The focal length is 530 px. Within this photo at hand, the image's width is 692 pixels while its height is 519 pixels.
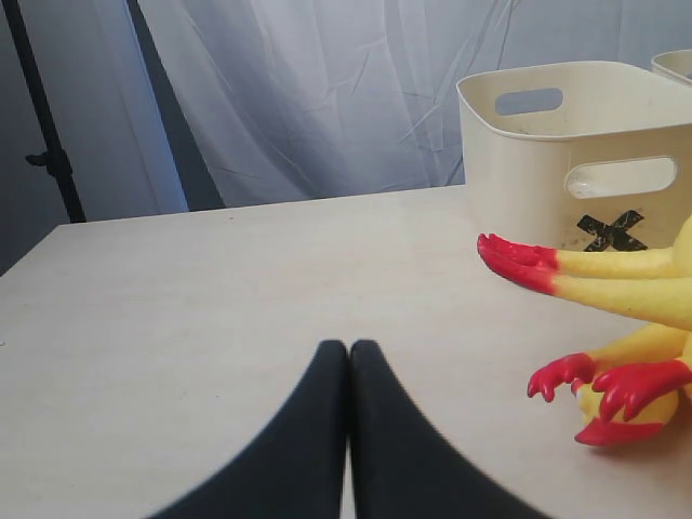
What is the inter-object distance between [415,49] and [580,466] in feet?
1.94

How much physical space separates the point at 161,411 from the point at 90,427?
0.165 feet

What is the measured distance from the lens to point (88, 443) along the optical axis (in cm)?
37.4

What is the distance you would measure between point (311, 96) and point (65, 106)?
46.6 cm

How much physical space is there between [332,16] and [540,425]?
1.984 feet

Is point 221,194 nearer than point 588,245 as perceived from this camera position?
No

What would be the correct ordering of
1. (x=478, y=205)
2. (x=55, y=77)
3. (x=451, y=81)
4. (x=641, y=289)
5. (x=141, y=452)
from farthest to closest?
(x=55, y=77) → (x=451, y=81) → (x=478, y=205) → (x=141, y=452) → (x=641, y=289)

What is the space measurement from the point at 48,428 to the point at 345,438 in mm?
385

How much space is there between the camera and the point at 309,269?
21.41 inches

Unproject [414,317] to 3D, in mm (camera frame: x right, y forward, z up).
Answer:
(60, 454, -70)

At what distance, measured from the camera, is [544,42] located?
73.1 centimetres

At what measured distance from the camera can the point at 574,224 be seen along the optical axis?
41.8 centimetres

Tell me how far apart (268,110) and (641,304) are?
0.72 meters

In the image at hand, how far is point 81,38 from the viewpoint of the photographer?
89.2 centimetres

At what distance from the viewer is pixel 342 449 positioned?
0.08 meters

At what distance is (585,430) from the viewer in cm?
31.2

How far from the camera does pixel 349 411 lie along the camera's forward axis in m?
0.09

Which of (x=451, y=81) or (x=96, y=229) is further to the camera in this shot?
(x=451, y=81)

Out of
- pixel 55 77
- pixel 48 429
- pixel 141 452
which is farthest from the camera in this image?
pixel 55 77

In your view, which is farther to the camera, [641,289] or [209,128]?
[209,128]

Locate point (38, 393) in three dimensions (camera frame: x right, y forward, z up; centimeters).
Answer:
(-24.3, 42.7, -12.5)

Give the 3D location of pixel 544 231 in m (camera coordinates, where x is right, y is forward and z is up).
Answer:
(0.160, 0.426, 0.002)

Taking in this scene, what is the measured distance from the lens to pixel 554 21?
2.351ft
